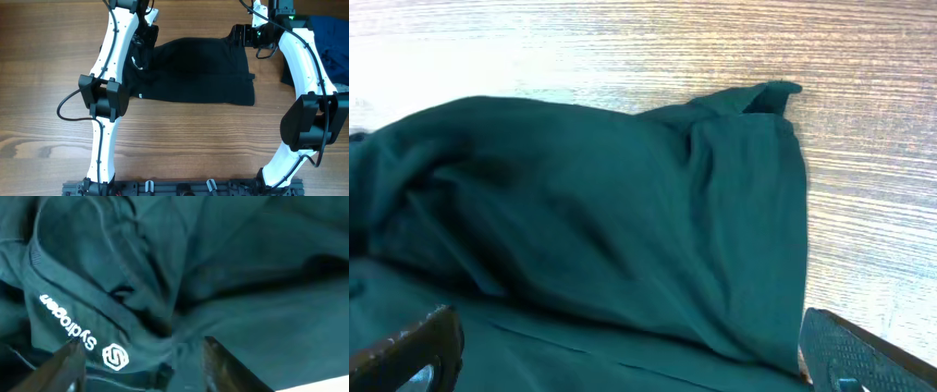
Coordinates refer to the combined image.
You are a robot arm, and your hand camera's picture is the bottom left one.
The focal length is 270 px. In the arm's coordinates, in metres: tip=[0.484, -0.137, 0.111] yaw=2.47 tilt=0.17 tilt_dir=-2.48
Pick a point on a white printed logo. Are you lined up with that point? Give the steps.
White printed logo: at (115, 355)
Spot straight below the gripper: (139, 271)
Gap right in the picture ≈ -0.016 m
Gap up in the picture ≈ -0.054 m
Picture right, in the arm's axes = (cos(yaw), sin(yaw)) = (cos(2.47), sin(2.47)) = (-0.783, 0.622)
Picture up, in the arm's axes = (-sin(yaw), cos(yaw)) = (-0.622, -0.783)
Move = gap right × picture right + gap up × picture up = -0.016 × (-0.783, 0.622) + (-0.054) × (-0.622, -0.783) = (0.046, 0.032) m
Target = tip + move = (0.484, -0.137) + (0.046, 0.032) = (0.530, -0.105) m
Length of the move = √(0.046² + 0.032²) = 0.056 m
Lined up (within 0.02 m)? 0.056 ≥ 0.02, so no
